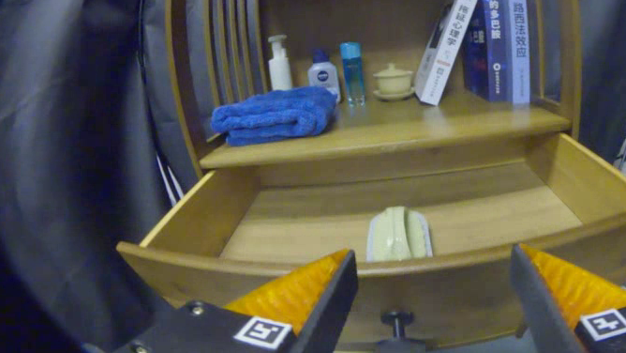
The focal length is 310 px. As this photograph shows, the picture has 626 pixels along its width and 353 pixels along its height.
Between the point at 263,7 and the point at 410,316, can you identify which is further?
the point at 263,7

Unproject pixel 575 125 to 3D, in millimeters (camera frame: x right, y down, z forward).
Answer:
(338, -70, 287)

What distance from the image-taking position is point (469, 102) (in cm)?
46.8

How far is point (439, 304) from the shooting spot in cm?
20.2

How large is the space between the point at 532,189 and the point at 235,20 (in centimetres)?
63.0

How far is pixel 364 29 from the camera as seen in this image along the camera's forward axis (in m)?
0.605

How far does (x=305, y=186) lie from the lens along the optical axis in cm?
56.0

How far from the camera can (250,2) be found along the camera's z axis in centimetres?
58.5

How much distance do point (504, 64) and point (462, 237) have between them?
1.136 ft

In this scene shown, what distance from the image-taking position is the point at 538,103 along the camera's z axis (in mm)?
377

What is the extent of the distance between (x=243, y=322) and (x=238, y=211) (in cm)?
41.7

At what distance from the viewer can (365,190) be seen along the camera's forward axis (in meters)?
0.502

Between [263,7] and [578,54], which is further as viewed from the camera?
[263,7]

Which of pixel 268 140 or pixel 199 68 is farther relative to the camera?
pixel 199 68

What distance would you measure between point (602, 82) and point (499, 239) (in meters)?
0.817

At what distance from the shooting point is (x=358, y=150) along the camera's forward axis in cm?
37.0

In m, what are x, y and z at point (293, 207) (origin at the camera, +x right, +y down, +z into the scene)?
(-0.033, 0.058, 0.503)

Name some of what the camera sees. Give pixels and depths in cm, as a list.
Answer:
- bench [407, 129]: 39.9 cm
- folded blue towel [274, 115]: 43.0 cm
- wooden cabinet [379, 22]: 59.0 cm
- small lidded cup [394, 80]: 54.3 cm
